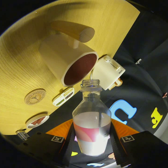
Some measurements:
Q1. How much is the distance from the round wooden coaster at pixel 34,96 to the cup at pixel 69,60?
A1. 201 mm

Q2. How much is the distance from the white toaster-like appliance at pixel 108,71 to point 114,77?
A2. 46 mm

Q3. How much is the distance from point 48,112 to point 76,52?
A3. 466 mm

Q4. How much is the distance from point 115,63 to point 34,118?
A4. 576 mm

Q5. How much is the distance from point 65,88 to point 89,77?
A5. 242 mm

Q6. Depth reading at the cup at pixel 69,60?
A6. 90 mm

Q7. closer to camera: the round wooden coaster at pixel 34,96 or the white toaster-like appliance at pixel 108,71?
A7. The round wooden coaster

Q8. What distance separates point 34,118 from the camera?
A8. 287 mm

